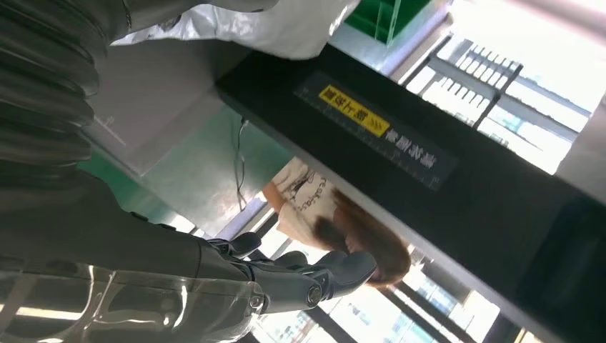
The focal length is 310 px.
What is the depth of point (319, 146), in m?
0.318
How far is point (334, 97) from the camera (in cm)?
33.8
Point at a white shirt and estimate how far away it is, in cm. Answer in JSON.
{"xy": [306, 189], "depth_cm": 115.7}
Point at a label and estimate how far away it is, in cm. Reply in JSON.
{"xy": [413, 153], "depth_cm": 30.3}
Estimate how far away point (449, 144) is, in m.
0.303
